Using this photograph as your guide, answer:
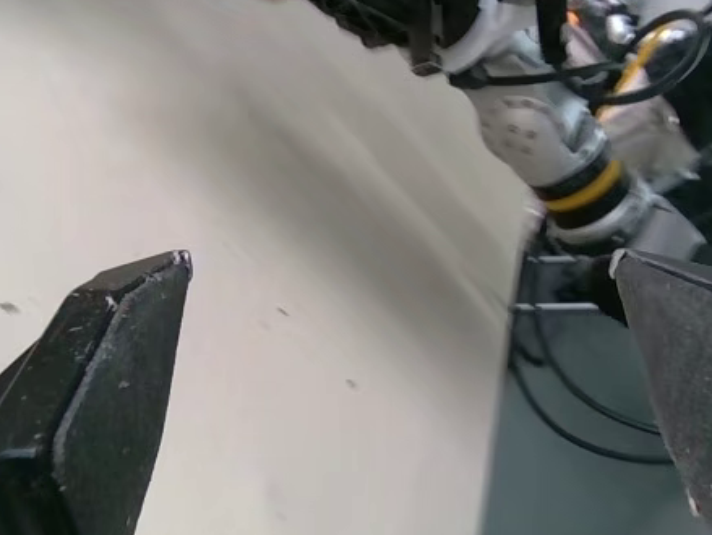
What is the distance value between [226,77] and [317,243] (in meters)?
0.107

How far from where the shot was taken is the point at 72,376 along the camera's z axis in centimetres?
6.7

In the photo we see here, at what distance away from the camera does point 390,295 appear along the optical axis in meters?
0.385

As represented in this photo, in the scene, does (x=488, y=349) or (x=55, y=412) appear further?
(x=488, y=349)

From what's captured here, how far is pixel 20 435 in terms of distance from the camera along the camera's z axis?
61 mm

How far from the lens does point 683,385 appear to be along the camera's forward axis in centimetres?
8.5

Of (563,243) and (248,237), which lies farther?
(563,243)

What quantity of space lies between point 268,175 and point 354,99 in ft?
0.497

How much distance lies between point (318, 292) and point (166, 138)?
4.26 inches

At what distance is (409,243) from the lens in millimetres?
432

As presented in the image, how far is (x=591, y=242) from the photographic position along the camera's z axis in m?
0.421

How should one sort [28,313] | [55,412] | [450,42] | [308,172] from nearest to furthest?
[55,412], [28,313], [450,42], [308,172]

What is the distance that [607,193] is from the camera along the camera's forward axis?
0.404 metres

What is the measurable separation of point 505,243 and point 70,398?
503mm

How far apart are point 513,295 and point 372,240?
0.157 metres

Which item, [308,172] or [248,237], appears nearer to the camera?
[248,237]

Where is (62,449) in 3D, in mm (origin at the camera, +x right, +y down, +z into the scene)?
(-28, 18, 62)

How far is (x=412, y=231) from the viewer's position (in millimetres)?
445

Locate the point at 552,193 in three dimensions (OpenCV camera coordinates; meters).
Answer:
(0.125, -0.047, 0.406)

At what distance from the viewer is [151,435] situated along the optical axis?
87 mm

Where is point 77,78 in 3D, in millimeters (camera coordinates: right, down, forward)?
(-119, -81, 269)

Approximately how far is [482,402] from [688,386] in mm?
325

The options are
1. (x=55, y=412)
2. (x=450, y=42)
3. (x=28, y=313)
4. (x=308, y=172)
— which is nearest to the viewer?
(x=55, y=412)
